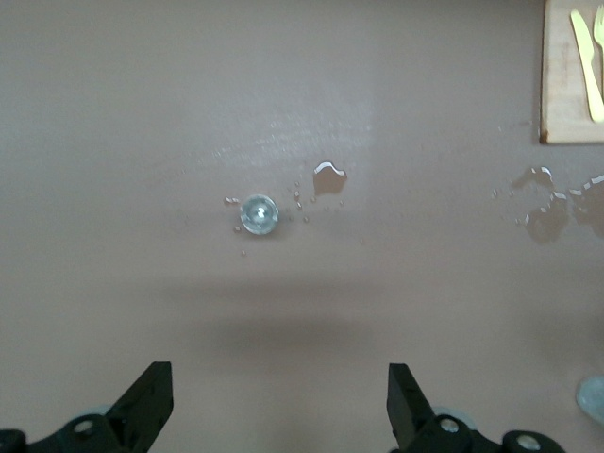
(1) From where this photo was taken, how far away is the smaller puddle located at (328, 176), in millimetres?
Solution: about 581 millimetres
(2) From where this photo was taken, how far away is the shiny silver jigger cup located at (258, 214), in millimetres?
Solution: about 571 millimetres
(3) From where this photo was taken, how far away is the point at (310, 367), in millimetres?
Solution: about 613 millimetres
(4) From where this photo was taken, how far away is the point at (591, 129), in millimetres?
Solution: about 578 millimetres
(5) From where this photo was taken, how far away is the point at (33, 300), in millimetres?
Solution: about 575 millimetres
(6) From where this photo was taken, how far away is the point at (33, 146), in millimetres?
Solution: about 551 millimetres
